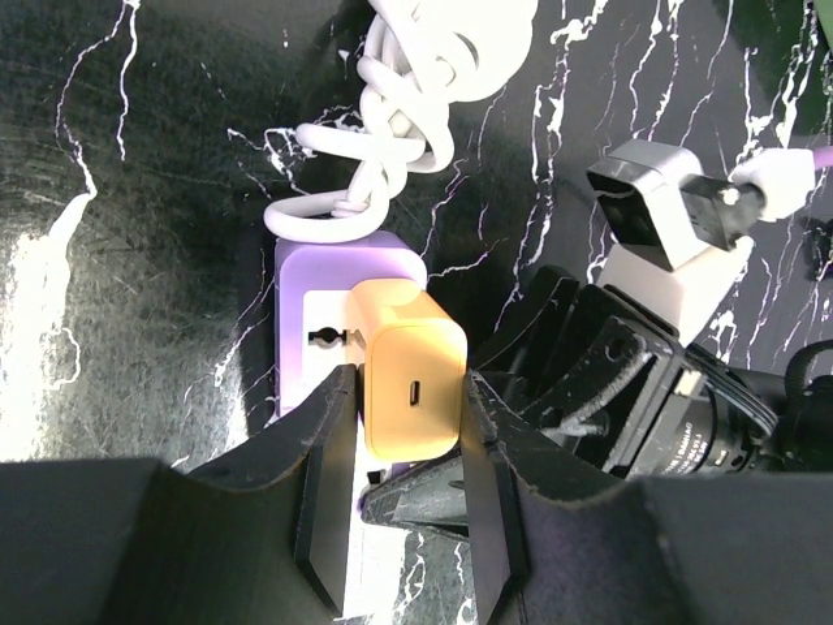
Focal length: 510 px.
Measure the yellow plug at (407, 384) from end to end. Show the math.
Actual span ~ 5.6 cm
Opposite edges: (407, 280), (407, 461)
Span in pixels = 461 - 280 = 181 px
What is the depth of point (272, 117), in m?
0.187
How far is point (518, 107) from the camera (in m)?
0.234
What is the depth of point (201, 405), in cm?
19.9
